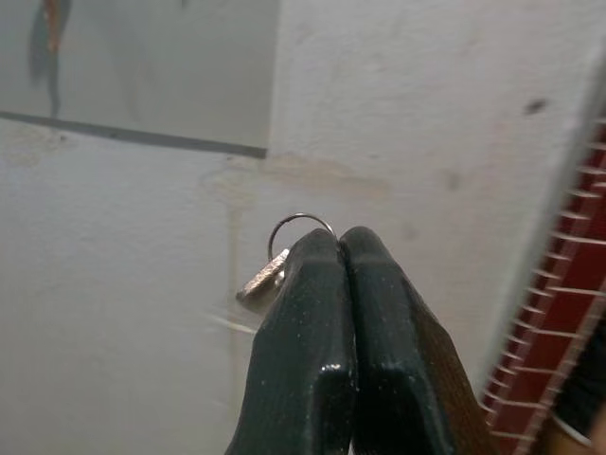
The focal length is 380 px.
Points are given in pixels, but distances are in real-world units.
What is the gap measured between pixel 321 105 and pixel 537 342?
306 mm

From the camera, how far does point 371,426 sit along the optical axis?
2.37 inches

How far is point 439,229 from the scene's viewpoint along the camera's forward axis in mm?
365

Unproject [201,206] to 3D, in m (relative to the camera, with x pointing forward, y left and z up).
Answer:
(0.390, 0.104, 0.017)

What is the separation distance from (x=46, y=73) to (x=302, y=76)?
0.777ft

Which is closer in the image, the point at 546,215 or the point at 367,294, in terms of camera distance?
the point at 367,294

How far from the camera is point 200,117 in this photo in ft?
1.145

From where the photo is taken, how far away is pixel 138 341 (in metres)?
0.479

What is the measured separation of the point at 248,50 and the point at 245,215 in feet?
0.500

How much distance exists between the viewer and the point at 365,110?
330mm

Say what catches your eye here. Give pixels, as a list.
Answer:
- key ring [291, 227]
- silver key [260, 280]

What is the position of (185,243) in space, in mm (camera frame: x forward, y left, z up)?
(411, 126, -21)

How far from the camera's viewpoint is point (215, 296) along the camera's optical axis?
43.3 centimetres

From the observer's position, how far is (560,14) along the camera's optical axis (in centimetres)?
28.5

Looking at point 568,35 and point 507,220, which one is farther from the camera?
point 507,220

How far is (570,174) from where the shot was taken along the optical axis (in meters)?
0.330

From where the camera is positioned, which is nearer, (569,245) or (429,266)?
(569,245)

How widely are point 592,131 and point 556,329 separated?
181mm
